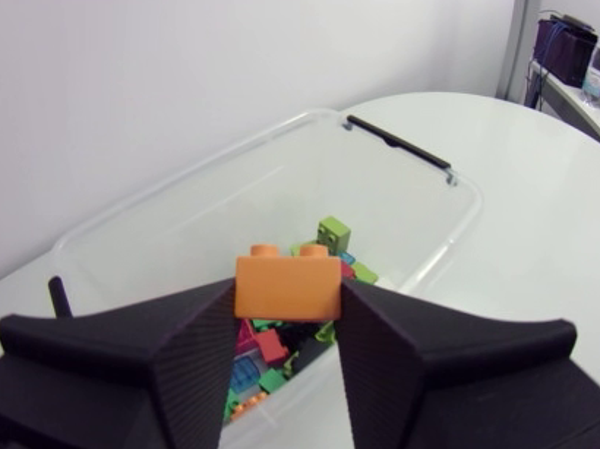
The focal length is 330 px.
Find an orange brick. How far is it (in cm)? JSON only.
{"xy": [286, 285], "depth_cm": 10.3}
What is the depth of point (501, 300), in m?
0.375
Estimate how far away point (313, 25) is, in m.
0.578
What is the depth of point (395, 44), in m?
0.685
